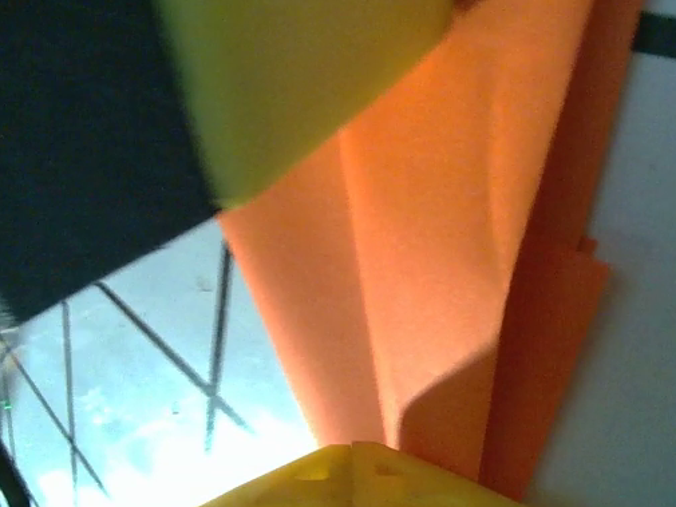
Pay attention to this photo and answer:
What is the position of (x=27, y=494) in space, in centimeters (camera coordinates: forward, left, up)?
(33.3, 20.2, -15.6)

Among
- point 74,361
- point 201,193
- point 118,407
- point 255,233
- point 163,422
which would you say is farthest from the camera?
point 74,361

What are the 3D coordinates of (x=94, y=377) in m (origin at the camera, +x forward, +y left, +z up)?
(0.201, 0.094, -0.048)

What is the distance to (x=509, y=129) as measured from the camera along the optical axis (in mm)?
69

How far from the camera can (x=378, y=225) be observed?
0.088m

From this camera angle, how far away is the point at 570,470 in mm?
73

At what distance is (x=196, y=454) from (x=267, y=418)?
0.144 feet

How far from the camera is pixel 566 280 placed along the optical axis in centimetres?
6.8

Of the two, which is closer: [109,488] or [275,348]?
[275,348]

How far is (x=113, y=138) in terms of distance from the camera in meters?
0.051

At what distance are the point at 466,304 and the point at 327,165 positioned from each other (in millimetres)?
36

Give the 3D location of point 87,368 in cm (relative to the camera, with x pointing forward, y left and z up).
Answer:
(20.4, 9.8, -4.5)

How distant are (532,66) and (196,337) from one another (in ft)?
0.350

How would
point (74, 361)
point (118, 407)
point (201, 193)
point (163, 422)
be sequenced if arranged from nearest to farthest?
point (201, 193)
point (163, 422)
point (118, 407)
point (74, 361)

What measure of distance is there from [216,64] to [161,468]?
0.160 metres

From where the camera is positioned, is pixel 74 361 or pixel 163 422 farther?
pixel 74 361

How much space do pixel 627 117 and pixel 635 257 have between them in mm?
16

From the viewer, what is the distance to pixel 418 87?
0.250ft

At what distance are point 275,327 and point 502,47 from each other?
0.072 metres

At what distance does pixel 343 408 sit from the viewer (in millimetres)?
101

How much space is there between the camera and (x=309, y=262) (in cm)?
10.3

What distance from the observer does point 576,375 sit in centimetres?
7.0

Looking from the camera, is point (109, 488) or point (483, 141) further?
point (109, 488)
